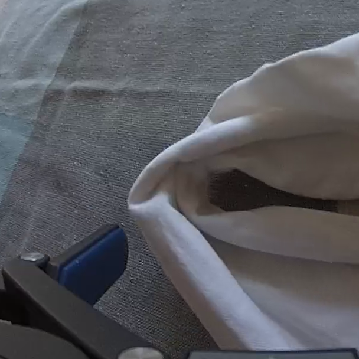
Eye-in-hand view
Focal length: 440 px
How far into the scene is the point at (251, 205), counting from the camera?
7.3 in
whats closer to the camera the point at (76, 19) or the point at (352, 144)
the point at (352, 144)
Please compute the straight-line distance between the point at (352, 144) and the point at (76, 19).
10.6 in
